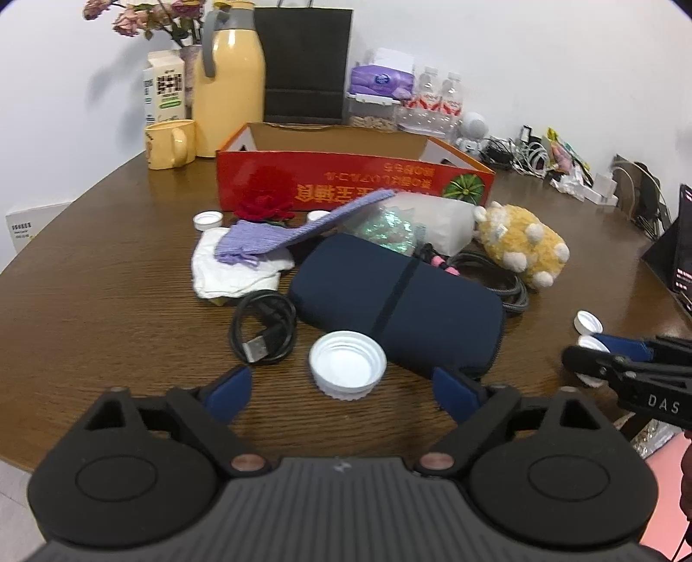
* **range to the spot at pixel (170, 71) (millimetres):** 477
* **line length the spot at pixel (209, 263) to the spot at pixel (303, 118) (millimetres):** 547
* **the spot at pixel (397, 406) depth value (millimetres):** 171
* **the spot at pixel (207, 94) observed depth (millimetres):** 458
* **the spot at pixel (303, 118) distance from lens (millimetres):** 638
* **estimated depth of the spot at pixel (453, 356) (millimetres):** 174
* **the spot at pixel (505, 91) observed depth (millimetres):** 721
